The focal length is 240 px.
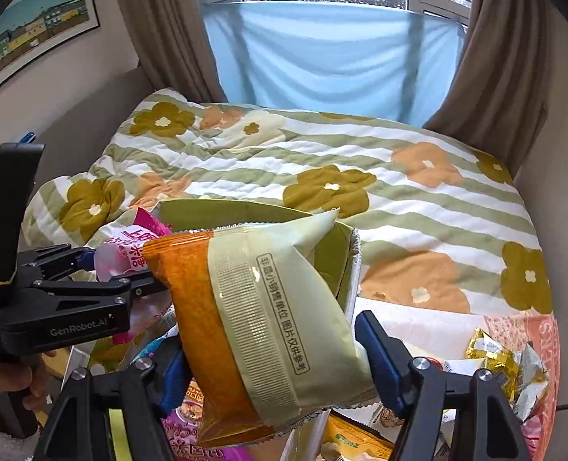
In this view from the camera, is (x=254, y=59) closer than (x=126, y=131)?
No

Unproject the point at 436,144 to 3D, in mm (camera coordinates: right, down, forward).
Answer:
(612, -359, 807)

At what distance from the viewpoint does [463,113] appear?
0.811 meters

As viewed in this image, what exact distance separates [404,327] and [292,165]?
63.5cm

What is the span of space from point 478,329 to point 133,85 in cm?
163.3

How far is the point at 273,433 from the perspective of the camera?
0.253 ft

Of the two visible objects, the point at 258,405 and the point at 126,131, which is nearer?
the point at 258,405

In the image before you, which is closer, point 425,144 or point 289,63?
point 425,144

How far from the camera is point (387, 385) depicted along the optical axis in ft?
0.219

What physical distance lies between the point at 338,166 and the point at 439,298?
1.657 ft

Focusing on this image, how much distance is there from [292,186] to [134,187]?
553 millimetres

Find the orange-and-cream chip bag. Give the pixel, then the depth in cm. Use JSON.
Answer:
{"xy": [260, 310], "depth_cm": 7.9}

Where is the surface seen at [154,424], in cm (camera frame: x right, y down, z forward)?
(-3.5, 5.1, 4.3)

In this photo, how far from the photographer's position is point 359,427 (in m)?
0.183

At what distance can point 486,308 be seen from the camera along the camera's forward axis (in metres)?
0.421

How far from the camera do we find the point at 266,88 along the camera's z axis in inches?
48.65

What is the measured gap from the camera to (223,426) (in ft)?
0.241

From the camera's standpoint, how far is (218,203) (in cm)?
27.0
